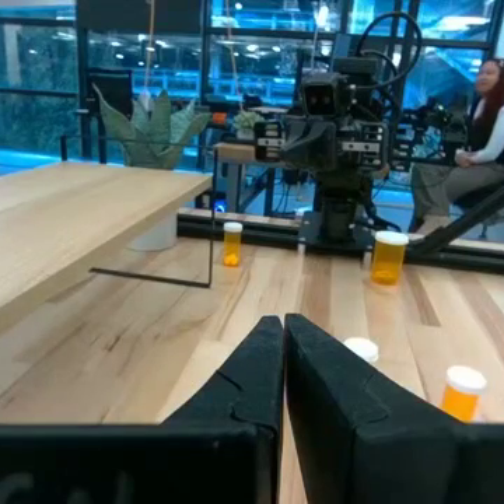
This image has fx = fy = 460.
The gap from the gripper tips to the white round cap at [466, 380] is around eleven inches.
